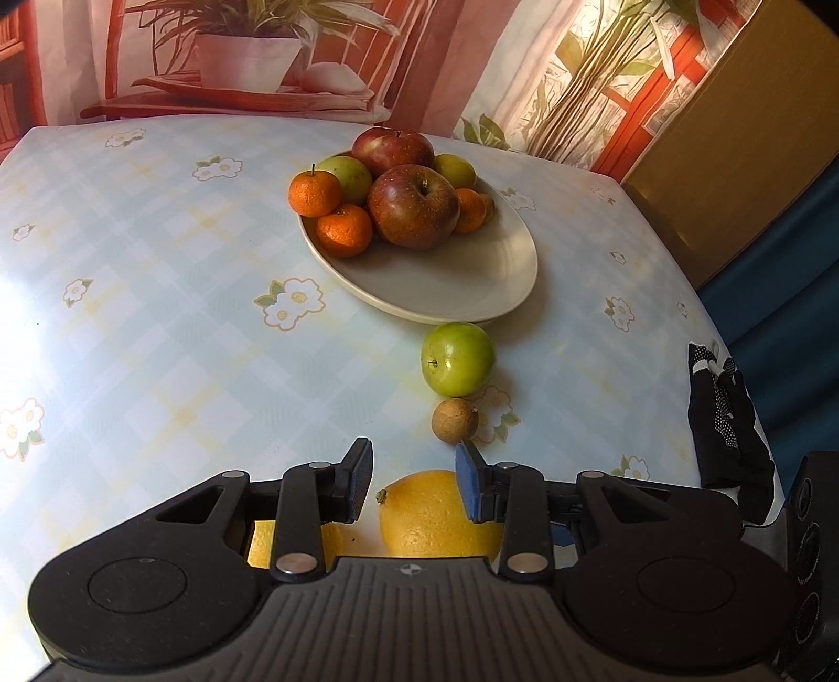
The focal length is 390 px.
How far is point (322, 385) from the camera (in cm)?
22.9
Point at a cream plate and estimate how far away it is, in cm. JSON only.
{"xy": [479, 275], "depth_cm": 30.9}
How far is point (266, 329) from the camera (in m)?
0.234
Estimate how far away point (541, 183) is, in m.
0.446
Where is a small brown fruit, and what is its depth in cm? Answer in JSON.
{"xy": [455, 415], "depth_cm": 21.7}
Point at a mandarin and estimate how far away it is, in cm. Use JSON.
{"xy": [313, 190], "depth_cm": 23.0}
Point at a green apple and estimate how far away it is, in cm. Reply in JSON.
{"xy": [459, 353], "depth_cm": 22.1}
